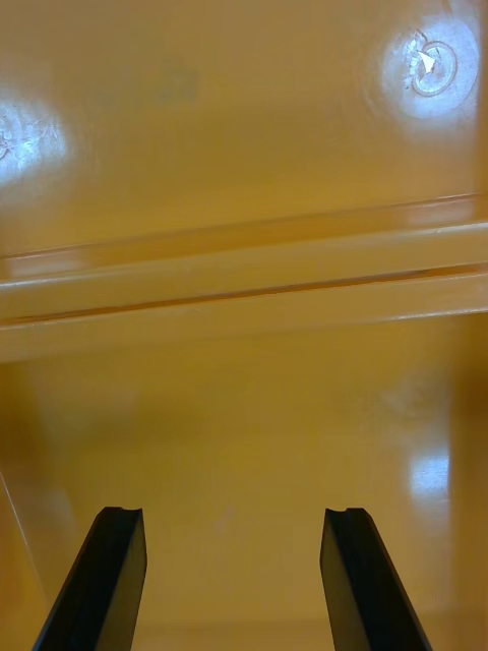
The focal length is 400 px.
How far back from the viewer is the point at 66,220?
20.2 cm

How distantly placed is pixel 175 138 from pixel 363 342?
139 millimetres

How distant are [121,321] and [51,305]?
0.090 ft

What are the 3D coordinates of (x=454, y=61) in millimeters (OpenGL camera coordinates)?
(96, 115, -174)

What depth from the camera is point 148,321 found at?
0.147 m

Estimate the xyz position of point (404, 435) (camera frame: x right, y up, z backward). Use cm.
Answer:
(9.7, -6.4, -22.9)

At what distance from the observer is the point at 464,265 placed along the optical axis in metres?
0.137

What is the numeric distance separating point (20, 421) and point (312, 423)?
0.173 m

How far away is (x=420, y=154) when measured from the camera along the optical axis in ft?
0.608

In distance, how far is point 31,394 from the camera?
0.765 feet

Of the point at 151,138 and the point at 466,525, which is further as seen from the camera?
the point at 466,525

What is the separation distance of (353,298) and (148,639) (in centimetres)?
29.8

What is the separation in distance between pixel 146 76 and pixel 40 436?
206 millimetres

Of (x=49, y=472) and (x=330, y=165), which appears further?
(x=49, y=472)

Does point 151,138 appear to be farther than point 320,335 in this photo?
No

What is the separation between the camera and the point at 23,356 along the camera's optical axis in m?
0.153

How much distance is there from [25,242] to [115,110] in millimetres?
81

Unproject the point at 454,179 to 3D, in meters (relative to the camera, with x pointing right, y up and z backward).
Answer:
(0.104, 0.069, -0.188)

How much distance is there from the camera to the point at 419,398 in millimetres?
222

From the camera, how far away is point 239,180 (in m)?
0.193

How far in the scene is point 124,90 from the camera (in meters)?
0.183

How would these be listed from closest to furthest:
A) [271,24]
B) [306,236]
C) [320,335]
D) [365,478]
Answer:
[306,236], [271,24], [320,335], [365,478]

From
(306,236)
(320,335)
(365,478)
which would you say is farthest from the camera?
(365,478)
